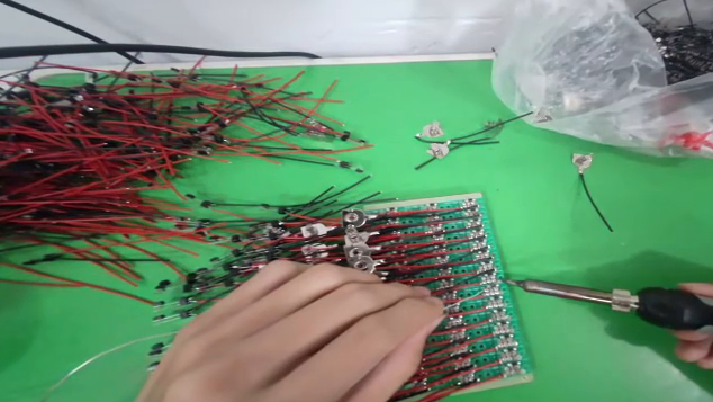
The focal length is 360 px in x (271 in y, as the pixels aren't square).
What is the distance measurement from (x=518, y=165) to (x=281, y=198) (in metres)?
0.151

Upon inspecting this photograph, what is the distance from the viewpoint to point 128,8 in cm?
27.3

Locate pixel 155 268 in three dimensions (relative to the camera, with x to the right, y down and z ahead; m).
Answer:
(-0.103, 0.047, 0.234)

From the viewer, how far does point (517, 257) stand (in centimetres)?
19.5

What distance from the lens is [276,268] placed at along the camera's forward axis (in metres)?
0.166

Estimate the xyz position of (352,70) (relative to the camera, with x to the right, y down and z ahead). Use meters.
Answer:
(-0.002, -0.124, 0.260)

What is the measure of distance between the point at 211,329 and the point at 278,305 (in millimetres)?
22

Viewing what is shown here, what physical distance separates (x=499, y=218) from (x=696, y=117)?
13.4cm

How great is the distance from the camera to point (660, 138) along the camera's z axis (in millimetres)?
169

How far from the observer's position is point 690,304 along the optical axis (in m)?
0.126

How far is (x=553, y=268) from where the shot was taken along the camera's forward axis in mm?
189

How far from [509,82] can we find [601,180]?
0.103m

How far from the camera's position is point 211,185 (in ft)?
0.815

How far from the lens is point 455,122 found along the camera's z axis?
23.2cm

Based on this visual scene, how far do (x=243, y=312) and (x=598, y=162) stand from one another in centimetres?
22.1

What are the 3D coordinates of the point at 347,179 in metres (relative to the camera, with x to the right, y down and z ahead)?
(-0.004, -0.018, 0.228)

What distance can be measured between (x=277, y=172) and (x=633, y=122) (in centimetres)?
21.7

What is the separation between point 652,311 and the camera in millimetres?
136
